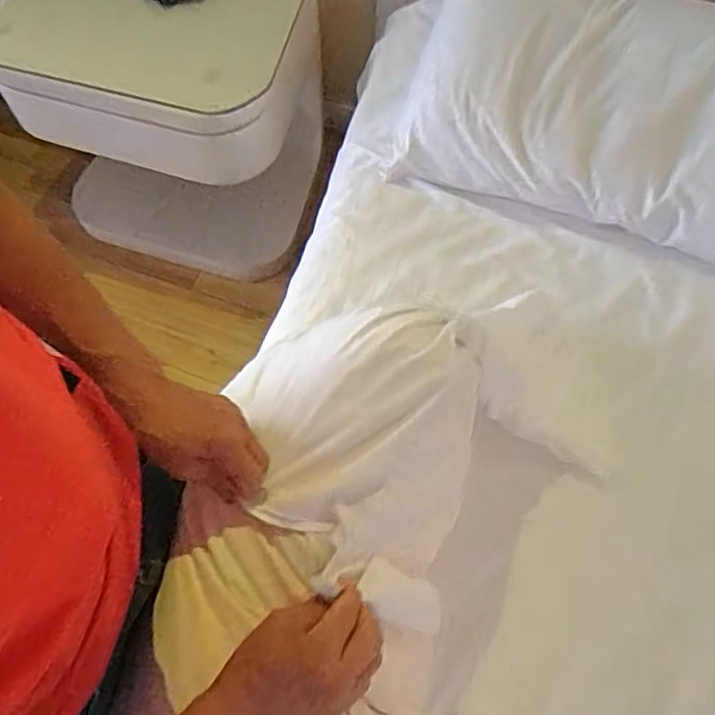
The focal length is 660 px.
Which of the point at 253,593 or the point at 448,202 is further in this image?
the point at 448,202

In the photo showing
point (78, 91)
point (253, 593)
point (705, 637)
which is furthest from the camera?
point (78, 91)

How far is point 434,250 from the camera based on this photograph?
1.006 metres

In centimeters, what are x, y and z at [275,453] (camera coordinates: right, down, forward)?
(-7.6, 8.6, 60.8)

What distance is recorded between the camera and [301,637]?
0.513m

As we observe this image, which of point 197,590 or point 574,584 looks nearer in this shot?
point 197,590

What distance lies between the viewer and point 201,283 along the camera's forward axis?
1.588 m

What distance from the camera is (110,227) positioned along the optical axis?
1576 mm

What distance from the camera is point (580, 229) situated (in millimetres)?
1038

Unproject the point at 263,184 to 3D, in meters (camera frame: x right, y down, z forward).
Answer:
(-0.235, -0.432, 1.619)

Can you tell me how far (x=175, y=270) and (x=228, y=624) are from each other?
1.156 metres

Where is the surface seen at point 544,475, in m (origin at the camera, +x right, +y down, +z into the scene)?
(0.231, 0.145, 0.859)

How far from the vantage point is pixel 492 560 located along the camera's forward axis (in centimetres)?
86.7

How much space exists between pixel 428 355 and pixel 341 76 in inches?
46.48

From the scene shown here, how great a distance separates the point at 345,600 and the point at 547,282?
1.966 feet

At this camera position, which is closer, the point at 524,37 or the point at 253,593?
the point at 253,593

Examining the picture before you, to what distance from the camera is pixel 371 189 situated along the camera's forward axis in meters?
1.080

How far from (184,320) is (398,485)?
1118 mm

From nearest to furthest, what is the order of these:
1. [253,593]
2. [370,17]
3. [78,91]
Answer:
[253,593] → [78,91] → [370,17]

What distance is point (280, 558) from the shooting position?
22.72 inches

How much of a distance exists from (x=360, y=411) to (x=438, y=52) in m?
0.801

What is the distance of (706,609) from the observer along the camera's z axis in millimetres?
862

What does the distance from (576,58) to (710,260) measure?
36.4 centimetres
